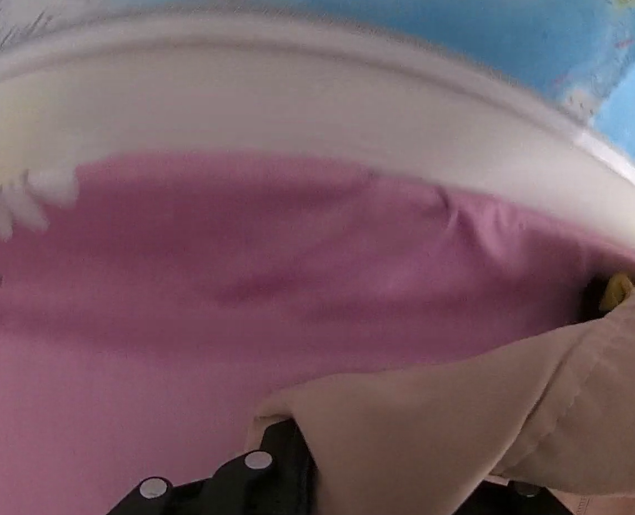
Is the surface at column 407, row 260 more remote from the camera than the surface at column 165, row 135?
yes

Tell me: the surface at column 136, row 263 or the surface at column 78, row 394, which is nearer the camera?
surface at column 78, row 394

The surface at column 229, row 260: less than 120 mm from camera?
no

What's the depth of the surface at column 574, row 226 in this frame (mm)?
200

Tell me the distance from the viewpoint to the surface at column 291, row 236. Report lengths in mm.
179

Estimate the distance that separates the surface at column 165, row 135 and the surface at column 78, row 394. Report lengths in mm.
142

